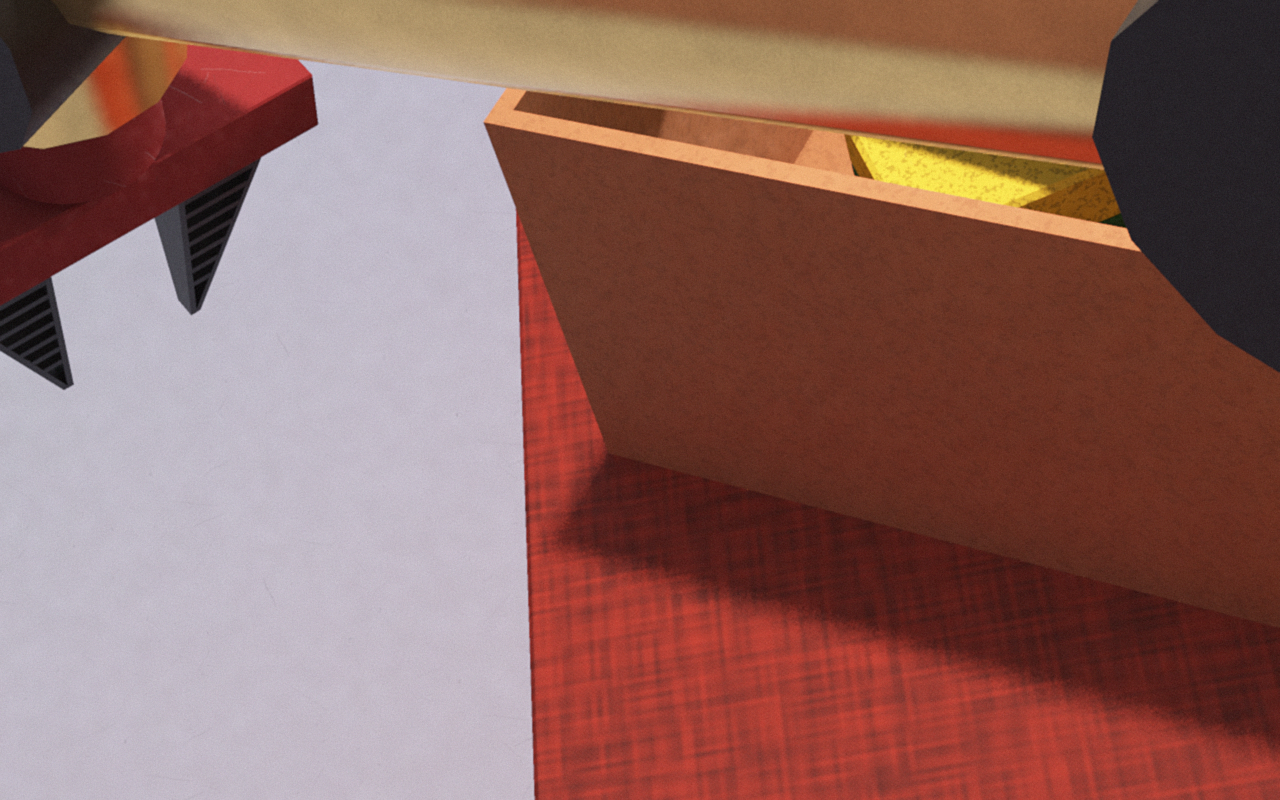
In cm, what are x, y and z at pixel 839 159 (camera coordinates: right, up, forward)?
(7.9, 9.5, 98.1)

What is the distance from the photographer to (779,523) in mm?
876

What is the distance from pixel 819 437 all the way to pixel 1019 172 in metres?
0.112

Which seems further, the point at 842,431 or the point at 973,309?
the point at 842,431

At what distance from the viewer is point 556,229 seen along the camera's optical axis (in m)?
0.817

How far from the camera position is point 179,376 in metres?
2.198

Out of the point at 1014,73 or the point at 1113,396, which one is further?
the point at 1113,396

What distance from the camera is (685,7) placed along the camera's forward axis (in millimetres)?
486

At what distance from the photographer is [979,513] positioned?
0.832 metres

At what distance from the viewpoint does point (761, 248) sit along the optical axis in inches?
30.43

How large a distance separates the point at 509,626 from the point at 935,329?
47.48 inches

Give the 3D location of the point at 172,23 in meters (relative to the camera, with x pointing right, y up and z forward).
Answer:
(-0.114, 0.092, 0.608)

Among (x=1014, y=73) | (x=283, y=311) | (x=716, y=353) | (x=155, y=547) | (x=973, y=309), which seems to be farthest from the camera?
(x=283, y=311)

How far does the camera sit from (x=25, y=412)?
7.260ft

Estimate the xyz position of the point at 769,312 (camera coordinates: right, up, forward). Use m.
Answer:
(0.041, 0.028, 0.798)

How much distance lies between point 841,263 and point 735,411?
4.23 inches

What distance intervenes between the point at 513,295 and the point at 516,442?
16.7cm

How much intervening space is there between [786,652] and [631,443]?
0.349 feet

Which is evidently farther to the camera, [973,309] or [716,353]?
[716,353]

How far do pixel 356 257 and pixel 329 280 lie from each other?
1.31 inches

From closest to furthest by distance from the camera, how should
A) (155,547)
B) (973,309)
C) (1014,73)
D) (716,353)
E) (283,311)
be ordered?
(1014,73)
(973,309)
(716,353)
(155,547)
(283,311)

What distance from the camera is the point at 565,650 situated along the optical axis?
862 mm

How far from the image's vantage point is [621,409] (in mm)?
887
